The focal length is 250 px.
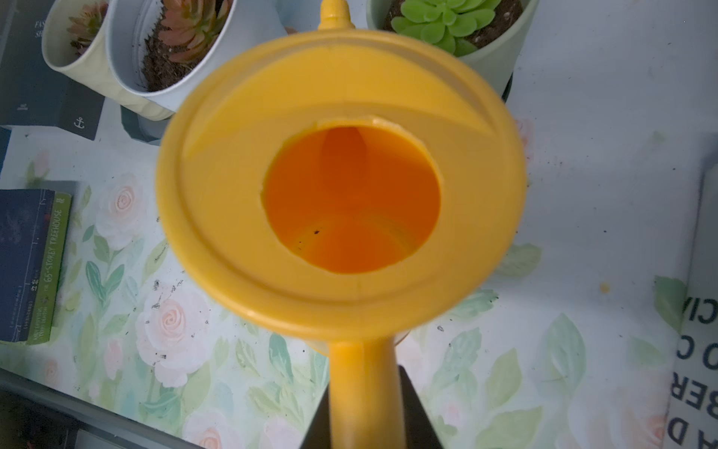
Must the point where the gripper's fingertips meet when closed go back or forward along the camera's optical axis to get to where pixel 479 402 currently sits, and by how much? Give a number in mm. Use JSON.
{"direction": "forward", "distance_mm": 107}

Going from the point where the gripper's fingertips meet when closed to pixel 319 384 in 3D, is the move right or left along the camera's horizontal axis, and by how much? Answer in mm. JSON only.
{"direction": "left", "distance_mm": 41}

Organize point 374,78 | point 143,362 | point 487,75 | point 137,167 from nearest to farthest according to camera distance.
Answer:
point 374,78 → point 487,75 → point 143,362 → point 137,167

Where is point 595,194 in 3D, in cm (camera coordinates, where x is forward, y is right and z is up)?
(20.0, 18.6, 2.9)

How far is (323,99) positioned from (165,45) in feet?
0.82

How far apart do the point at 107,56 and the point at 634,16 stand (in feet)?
1.39

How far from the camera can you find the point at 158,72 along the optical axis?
0.689 ft

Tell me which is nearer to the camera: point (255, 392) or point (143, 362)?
point (255, 392)

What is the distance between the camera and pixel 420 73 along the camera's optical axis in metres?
0.06

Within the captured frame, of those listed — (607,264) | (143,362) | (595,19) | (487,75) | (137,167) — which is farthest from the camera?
(137,167)

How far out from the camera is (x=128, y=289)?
32.2 cm

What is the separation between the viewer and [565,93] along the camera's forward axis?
21.5 centimetres

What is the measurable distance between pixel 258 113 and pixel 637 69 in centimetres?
30.1

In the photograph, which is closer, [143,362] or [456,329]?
[456,329]

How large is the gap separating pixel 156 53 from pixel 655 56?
16.35 inches

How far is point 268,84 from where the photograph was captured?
0.209ft

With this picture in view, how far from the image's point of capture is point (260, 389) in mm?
255

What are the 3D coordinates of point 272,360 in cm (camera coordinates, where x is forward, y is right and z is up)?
(25.5, -9.0, -12.1)

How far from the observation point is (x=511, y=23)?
16.1 cm

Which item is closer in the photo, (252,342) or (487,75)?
(487,75)

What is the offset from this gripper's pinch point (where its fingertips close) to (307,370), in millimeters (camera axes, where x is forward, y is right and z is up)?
(149, -53, -74)

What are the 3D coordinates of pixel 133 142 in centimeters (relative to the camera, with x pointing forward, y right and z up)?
(35.5, -32.3, 11.9)

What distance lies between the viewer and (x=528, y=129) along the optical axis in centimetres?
21.9

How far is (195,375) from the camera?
0.28 metres

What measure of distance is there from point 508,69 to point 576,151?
9.5 centimetres

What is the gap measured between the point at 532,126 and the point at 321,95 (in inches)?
8.96

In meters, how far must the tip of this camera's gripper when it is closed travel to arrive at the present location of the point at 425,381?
0.15
